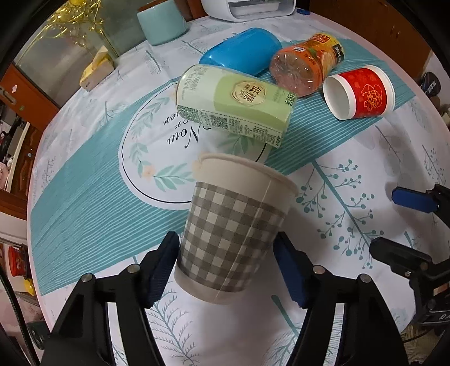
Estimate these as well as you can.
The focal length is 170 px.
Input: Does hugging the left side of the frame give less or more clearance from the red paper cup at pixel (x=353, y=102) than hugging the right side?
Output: more
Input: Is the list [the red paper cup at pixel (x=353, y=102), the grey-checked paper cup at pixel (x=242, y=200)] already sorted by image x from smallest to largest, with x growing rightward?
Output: no
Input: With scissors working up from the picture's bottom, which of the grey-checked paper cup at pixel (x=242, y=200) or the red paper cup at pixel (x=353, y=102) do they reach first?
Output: the grey-checked paper cup
